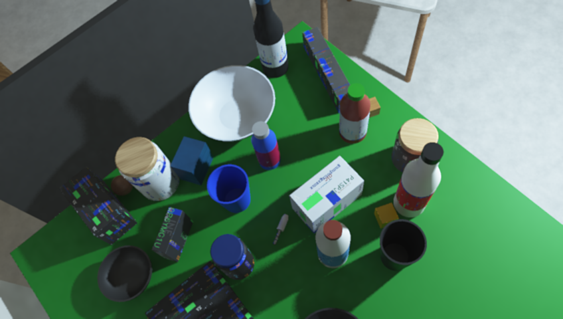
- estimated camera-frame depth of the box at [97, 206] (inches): 34.0
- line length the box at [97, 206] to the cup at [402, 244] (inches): 22.6
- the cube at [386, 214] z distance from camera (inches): 33.2
